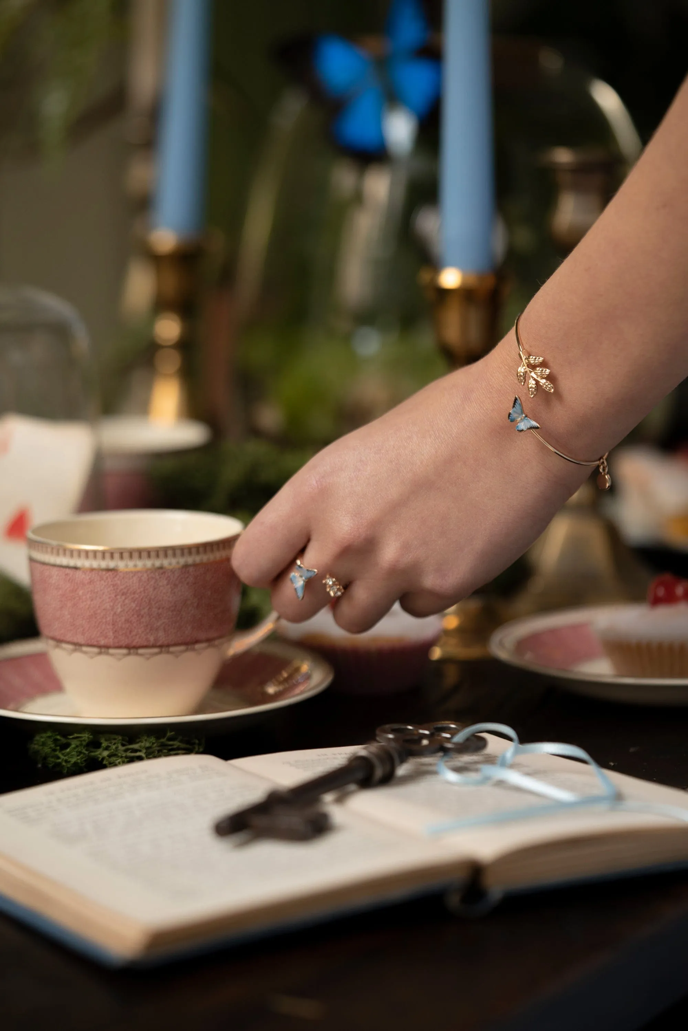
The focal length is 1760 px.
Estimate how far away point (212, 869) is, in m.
0.53
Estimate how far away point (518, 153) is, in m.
1.34
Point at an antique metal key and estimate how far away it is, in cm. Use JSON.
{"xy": [355, 772], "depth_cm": 57.8}
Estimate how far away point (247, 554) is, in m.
0.69
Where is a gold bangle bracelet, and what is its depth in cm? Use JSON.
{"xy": [533, 429], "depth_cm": 66.2}
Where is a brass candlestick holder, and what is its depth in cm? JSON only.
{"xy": [173, 322], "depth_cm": 111.7}
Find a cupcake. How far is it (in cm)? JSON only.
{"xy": [370, 650], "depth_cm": 75.8}
